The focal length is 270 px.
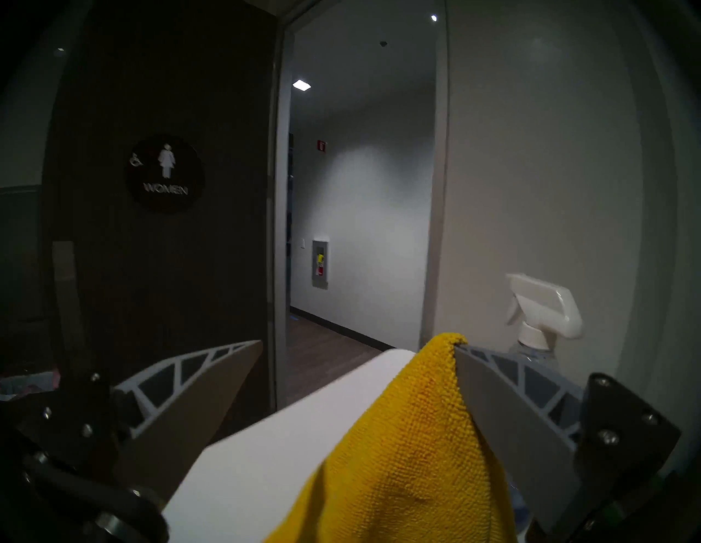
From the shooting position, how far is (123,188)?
814 millimetres

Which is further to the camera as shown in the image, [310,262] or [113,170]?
[310,262]

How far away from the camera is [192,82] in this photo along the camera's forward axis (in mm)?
917

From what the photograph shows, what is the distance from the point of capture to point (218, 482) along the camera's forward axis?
0.28 m

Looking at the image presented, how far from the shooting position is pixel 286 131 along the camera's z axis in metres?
1.32

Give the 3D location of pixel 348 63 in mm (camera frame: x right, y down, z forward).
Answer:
(-6, -1804, 2088)

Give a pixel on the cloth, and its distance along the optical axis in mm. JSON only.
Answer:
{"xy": [409, 436], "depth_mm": 97}

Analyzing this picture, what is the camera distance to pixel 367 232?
2953mm

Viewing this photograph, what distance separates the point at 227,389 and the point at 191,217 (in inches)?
44.89

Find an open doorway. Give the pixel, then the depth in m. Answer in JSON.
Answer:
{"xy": [361, 208], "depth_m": 2.988}

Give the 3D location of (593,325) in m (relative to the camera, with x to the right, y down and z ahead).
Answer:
(0.487, 0.104, 0.458)

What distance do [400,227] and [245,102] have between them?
6.076 ft

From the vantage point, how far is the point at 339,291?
3.36 metres

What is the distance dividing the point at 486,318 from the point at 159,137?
1233 mm

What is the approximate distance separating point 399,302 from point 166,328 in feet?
7.04

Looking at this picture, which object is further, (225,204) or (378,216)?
(378,216)

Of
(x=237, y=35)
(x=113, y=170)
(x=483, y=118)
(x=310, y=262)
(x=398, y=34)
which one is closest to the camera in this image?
(x=483, y=118)

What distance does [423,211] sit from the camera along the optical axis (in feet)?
8.04

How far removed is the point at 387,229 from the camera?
2756mm
